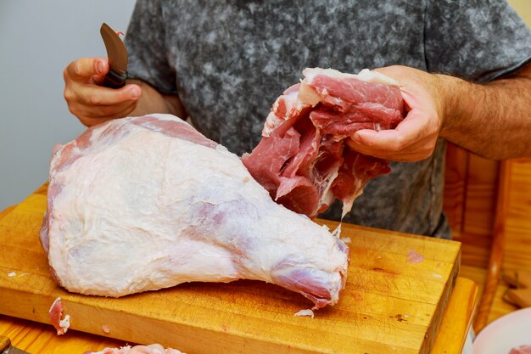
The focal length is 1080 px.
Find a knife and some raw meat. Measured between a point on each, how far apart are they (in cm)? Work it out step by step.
Knife: at (114, 58), depth ≈ 139.3 cm
Raw meat: at (176, 216), depth ≈ 126.2 cm
Offset across the image ≈ 21.8 cm
Depth offset = 139.3 - 126.2 = 13.1 cm
Total distance = √(offset across the image² + depth offset²) = √(21.8² + 13.1²) = 25.4 cm
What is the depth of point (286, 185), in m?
1.258
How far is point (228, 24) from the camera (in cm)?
153.4
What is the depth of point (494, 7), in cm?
143.0
